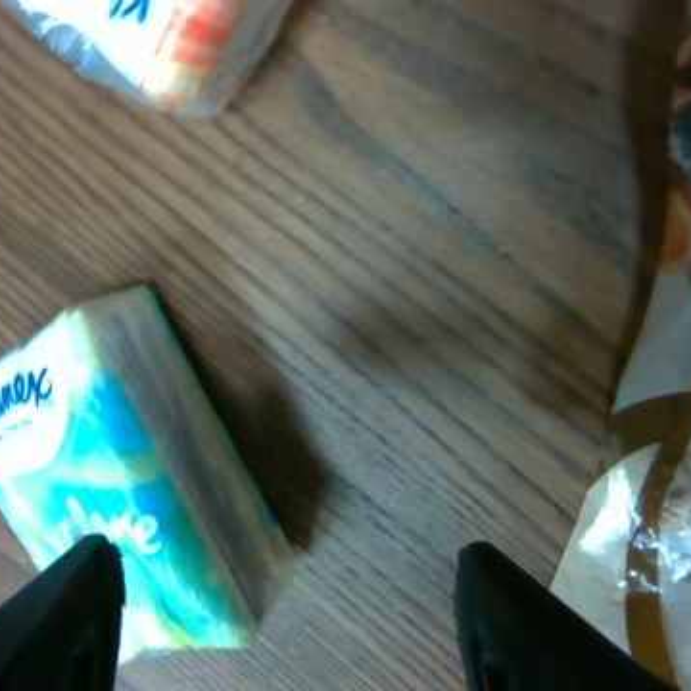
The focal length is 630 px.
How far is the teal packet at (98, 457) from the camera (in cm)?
12.2
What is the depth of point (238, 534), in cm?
13.0
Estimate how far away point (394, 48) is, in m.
0.106
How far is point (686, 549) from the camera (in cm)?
10.1
